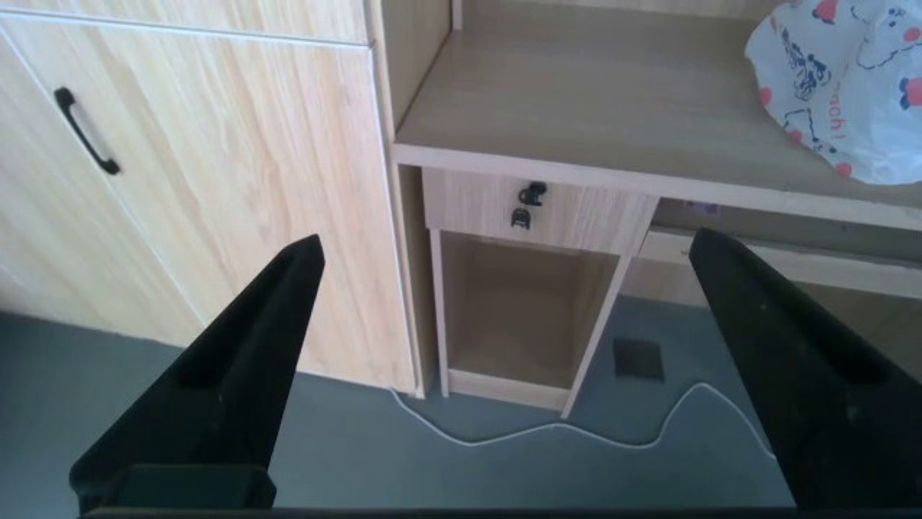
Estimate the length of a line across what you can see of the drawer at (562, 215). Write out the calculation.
Real size ≈ 28.1 cm
Edges: (426, 198), (647, 226)
Size in the image = √((647 − 426)² + (226 − 198)²) = 223 px
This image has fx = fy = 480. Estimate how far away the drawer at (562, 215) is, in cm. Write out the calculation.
Distance = focal length × real size ÷ size in the image = 480 × 28.1 ÷ 223 = 60.5 cm
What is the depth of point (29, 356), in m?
1.093
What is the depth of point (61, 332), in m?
1.131
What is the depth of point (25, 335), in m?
1.123
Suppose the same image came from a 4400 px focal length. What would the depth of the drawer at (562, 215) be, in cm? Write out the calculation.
Distance = focal length × real size ÷ size in the image = 4400 × 28.1 ÷ 223 = 554.4 cm
